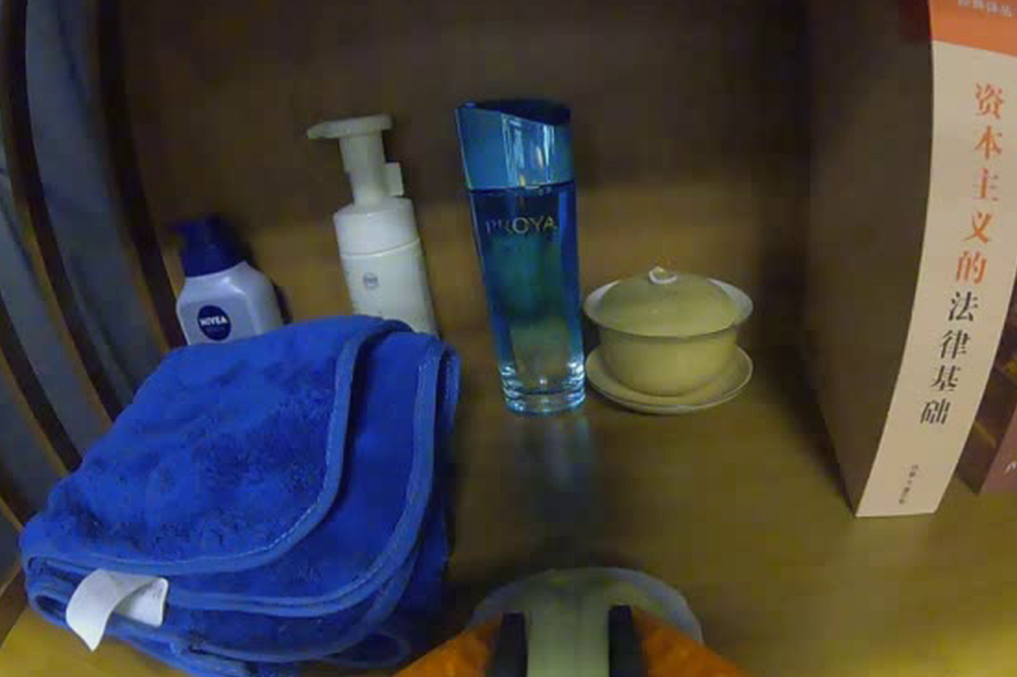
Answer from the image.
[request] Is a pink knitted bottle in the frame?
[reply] No.
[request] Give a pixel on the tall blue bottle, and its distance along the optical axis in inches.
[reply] x=526, y=259, 10.3 in
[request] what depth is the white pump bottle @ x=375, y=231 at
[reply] Around 11.7 in.
